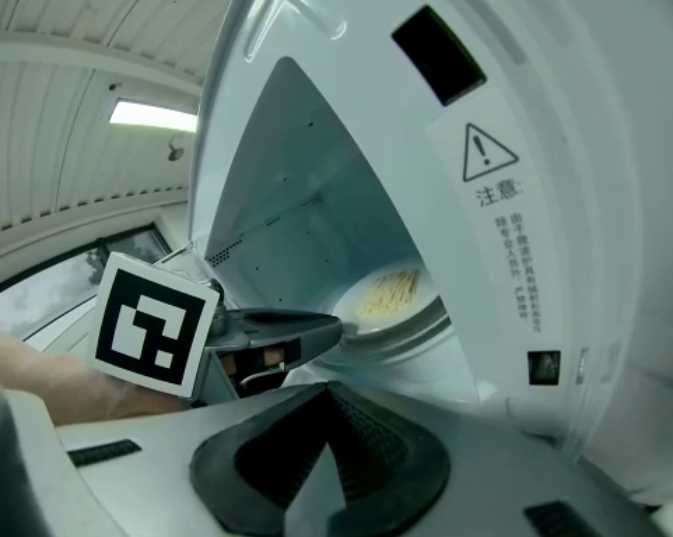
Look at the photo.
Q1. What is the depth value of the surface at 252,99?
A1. 70mm

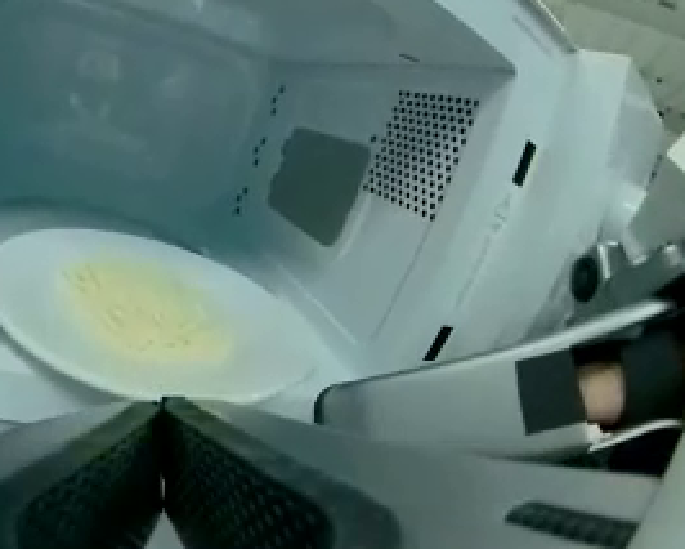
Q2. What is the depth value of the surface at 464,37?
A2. 161mm

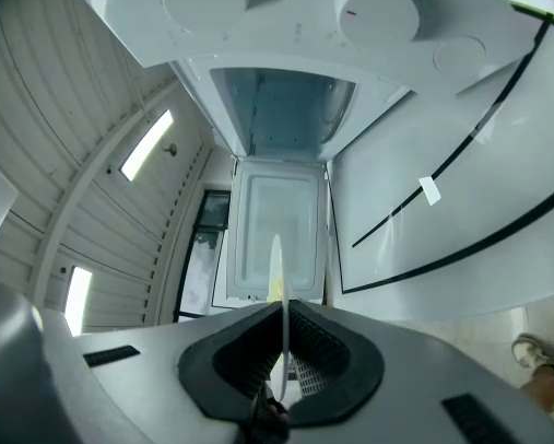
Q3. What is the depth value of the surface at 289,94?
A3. 401mm

